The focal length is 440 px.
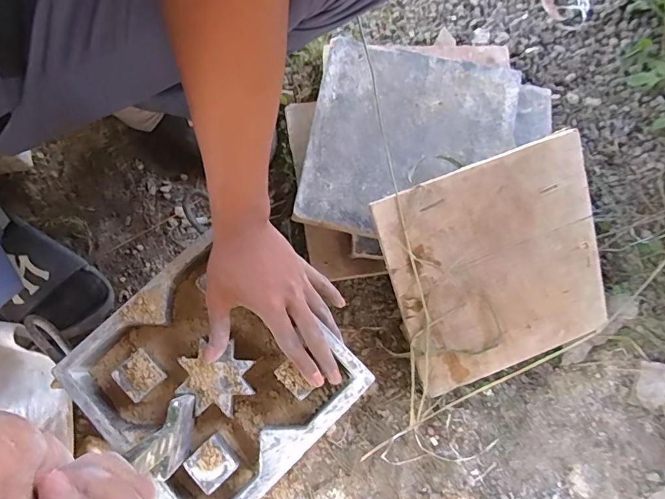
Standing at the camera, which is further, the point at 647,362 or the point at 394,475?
the point at 647,362

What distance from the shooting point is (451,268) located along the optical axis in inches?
20.39

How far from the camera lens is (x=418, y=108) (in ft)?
1.913

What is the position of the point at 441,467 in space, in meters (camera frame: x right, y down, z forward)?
(0.130, 0.266, 0.535)

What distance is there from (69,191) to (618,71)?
2.597 ft

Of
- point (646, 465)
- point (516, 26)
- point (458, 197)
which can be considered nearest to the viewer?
point (458, 197)

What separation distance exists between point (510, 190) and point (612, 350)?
26.5cm

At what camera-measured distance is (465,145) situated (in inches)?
22.68

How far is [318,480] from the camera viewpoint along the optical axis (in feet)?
1.703

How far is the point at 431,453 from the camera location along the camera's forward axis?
0.536 meters

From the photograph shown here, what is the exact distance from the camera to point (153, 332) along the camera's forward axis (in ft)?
1.482

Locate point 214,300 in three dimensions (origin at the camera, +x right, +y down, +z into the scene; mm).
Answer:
(-114, 49, 410)

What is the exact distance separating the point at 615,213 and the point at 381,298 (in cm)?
33.7

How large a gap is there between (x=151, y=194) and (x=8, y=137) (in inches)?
8.20

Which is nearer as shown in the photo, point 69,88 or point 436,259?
point 69,88

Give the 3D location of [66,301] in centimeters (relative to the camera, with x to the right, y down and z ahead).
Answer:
(-33.1, 6.4, 51.2)

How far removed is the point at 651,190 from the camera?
2.142 feet

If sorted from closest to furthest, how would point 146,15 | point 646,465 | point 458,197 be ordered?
point 146,15
point 458,197
point 646,465

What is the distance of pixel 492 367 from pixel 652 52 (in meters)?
0.502

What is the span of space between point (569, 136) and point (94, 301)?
0.591 metres

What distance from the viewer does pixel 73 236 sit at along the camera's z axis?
567mm

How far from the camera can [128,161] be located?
1.960ft
